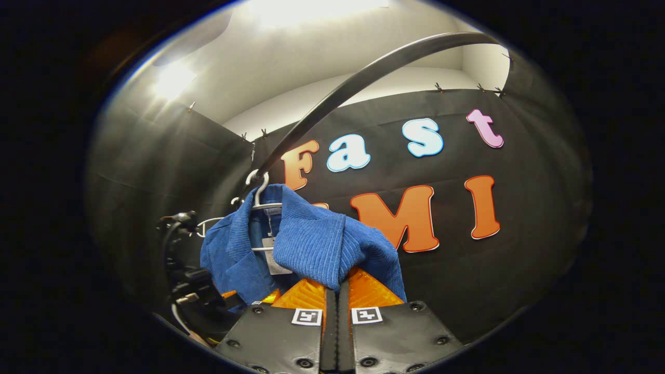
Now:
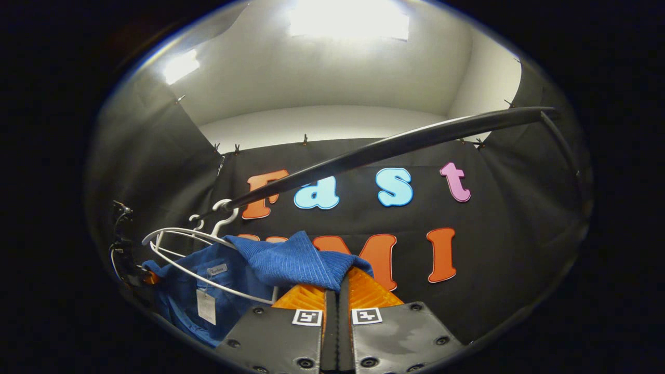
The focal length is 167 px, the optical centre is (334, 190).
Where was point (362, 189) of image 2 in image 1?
[391, 144]
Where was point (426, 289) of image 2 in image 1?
[468, 248]
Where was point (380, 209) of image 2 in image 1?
[412, 161]
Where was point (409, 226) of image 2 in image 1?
[445, 175]
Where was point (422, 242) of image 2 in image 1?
[461, 192]
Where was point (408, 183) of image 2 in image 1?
[436, 131]
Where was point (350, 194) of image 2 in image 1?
[380, 150]
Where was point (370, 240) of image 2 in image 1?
[406, 193]
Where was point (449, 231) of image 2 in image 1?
[488, 179]
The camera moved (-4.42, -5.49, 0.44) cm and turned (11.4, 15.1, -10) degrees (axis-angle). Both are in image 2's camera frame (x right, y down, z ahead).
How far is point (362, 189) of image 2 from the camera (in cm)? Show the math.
Same point in image 1: (391, 144)
Lens distortion: too large to triangulate
Depth by eye ≈ 80.5 cm
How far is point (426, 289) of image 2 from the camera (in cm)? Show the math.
Same point in image 1: (468, 248)
Lens distortion: too large to triangulate
Depth by eye ≈ 51.5 cm
